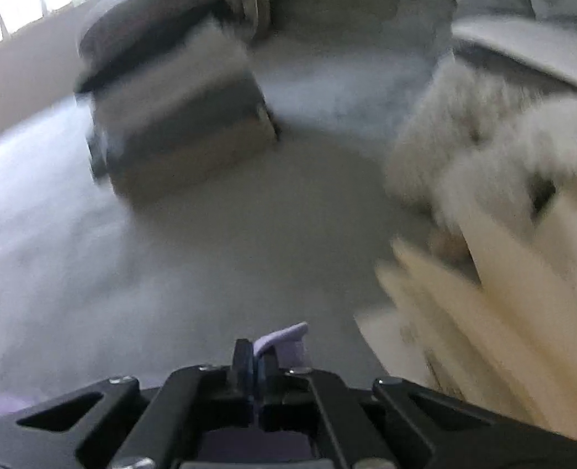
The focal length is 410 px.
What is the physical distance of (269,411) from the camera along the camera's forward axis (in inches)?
3.40

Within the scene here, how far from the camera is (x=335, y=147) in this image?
275 millimetres

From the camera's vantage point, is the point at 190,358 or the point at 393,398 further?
the point at 190,358

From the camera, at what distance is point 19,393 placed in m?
0.17

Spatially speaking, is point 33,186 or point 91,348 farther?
point 33,186

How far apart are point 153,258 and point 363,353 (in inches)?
5.24

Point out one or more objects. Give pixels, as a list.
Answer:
- open book (555,282)
- garment (285,334)

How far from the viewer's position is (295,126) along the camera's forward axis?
12.08 inches

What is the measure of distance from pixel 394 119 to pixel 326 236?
12.8cm

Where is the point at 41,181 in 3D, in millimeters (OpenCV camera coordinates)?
(-243, -55, 354)

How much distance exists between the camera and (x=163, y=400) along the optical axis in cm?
7.4

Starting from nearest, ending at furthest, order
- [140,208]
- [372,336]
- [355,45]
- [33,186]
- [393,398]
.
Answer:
[393,398]
[372,336]
[140,208]
[33,186]
[355,45]

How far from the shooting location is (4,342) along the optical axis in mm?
197

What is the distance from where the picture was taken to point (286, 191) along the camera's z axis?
0.25 meters

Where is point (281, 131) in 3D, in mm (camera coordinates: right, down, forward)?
(-4, -79, 308)

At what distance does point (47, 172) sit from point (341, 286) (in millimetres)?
334

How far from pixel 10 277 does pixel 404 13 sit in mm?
501

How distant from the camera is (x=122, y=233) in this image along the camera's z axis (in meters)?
0.26
